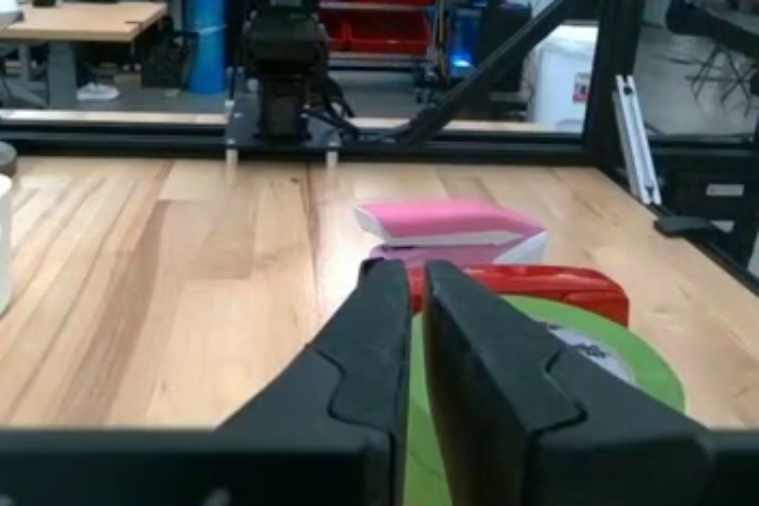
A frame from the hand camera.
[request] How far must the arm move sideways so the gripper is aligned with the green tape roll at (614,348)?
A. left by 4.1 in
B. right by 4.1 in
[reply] B
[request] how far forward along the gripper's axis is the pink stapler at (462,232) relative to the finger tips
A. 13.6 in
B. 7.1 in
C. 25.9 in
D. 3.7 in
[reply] A
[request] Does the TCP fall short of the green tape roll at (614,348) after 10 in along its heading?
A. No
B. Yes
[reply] A
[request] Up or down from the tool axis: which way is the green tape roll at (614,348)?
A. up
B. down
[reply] B
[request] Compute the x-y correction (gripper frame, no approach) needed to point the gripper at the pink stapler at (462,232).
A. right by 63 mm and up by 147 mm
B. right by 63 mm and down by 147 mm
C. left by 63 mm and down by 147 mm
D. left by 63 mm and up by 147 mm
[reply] B
